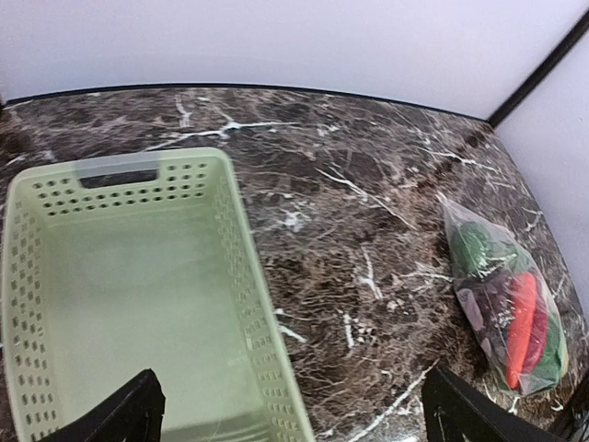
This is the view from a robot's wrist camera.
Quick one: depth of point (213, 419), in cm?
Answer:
Estimated at 24.3 centimetres.
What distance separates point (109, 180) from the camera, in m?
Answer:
Estimated at 0.261 metres.
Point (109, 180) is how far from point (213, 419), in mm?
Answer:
About 239 millimetres, straight-line.
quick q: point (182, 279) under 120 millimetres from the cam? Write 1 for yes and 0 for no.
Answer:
0
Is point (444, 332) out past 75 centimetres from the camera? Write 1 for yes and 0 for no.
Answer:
0
